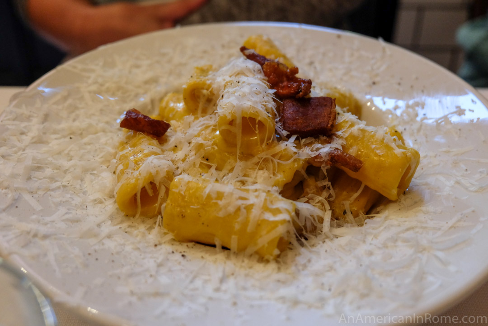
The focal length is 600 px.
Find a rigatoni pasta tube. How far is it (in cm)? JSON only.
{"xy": [228, 216], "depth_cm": 21.4}
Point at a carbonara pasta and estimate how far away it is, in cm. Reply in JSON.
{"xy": [256, 158], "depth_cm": 23.4}
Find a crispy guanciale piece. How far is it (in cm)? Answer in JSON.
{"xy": [280, 76], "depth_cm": 25.9}
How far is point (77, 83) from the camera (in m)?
0.29
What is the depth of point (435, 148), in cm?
25.6
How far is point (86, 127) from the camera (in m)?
0.27
